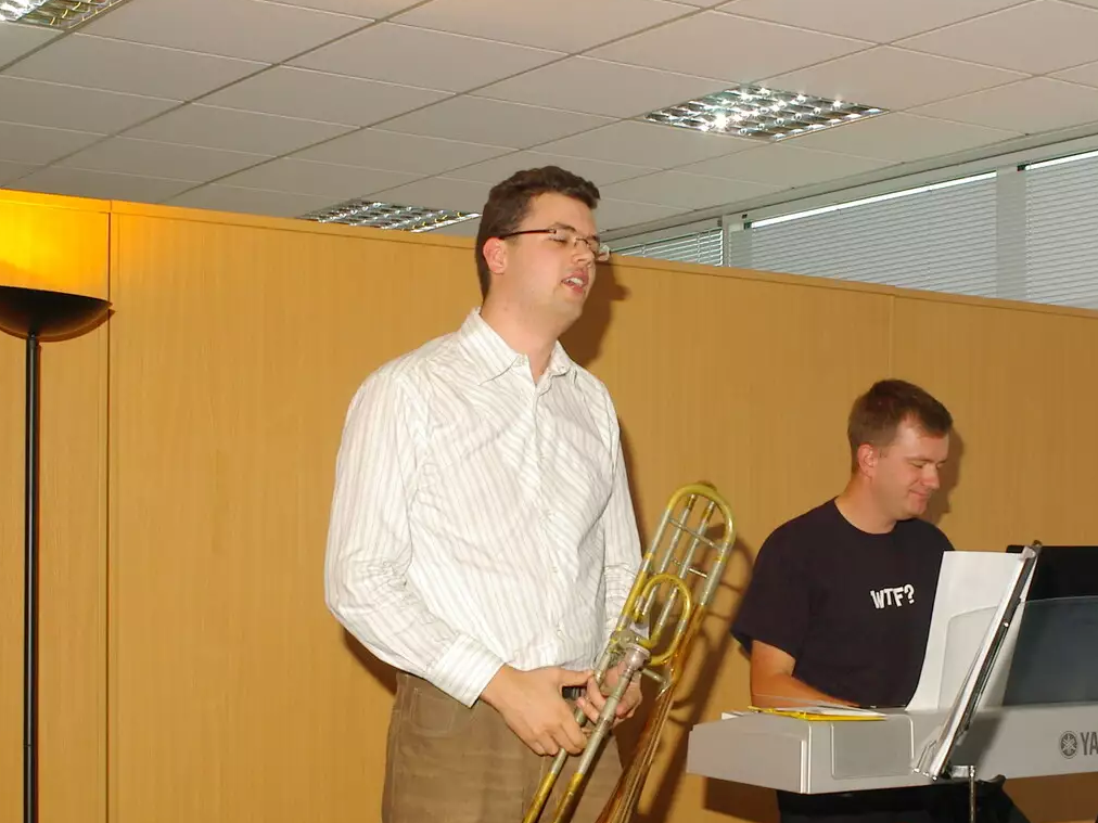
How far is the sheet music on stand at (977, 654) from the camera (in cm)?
257.6
